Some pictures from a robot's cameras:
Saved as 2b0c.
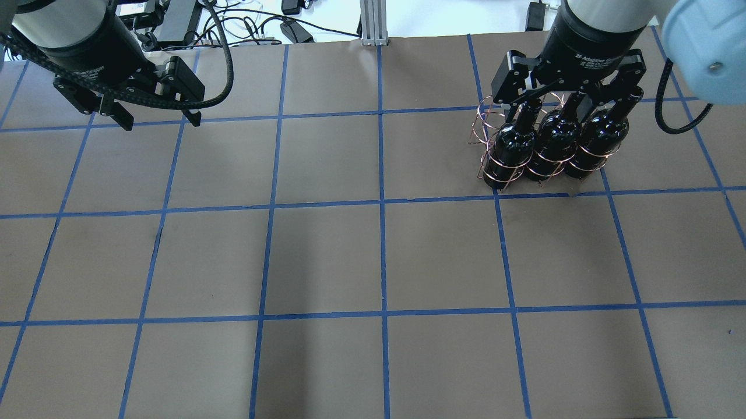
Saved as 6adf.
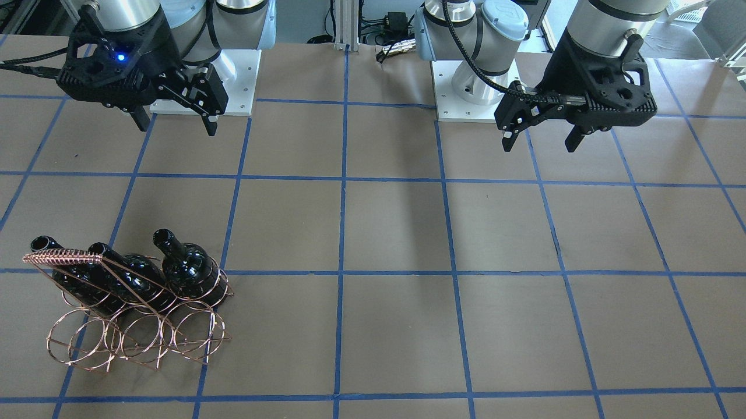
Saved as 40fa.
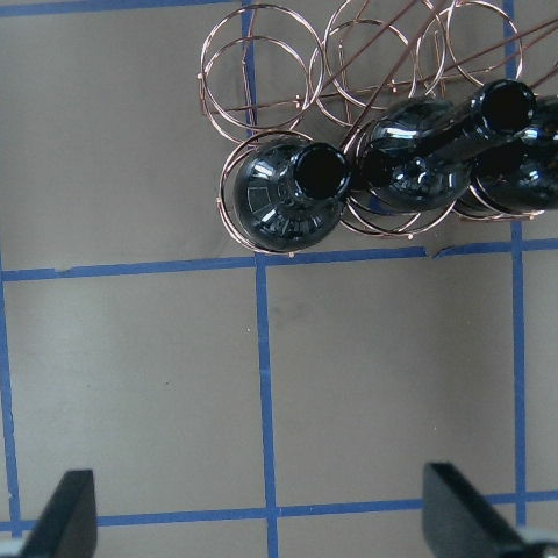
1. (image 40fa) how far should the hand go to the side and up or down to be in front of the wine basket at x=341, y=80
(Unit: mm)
right 101mm / up 207mm
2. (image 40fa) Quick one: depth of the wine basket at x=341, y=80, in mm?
488mm
